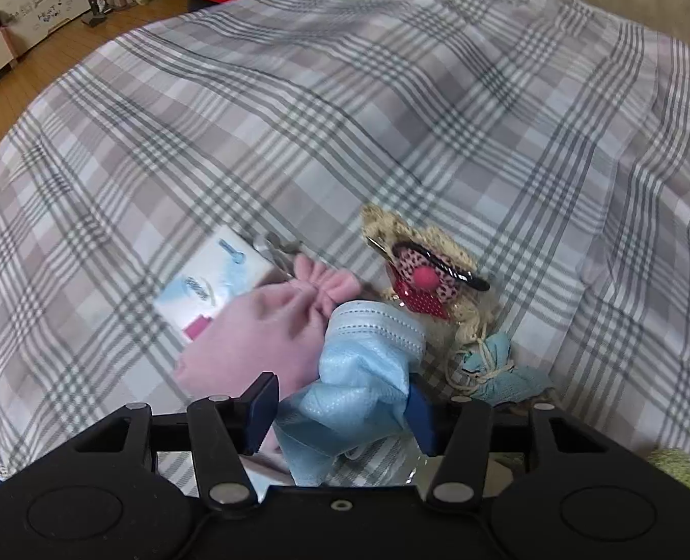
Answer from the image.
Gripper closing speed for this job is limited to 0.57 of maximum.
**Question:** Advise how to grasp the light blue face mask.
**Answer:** Pinch it gently by its folds.

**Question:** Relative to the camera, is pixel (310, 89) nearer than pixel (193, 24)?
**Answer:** yes

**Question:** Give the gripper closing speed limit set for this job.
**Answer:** 0.57 of maximum

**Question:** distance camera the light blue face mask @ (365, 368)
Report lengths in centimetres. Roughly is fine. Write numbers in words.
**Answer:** fifteen centimetres

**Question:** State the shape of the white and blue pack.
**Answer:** It is roughly rectangular.

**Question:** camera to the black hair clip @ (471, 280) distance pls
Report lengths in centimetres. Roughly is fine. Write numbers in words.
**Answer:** nineteen centimetres

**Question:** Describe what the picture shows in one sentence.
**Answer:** A black two-fingered gripper is over a plaid cloth holding a pink drawstring pouch, a light blue face mask, a white and blue pack and some small craft-like items.

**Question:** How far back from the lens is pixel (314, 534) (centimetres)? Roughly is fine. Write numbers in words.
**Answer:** five centimetres

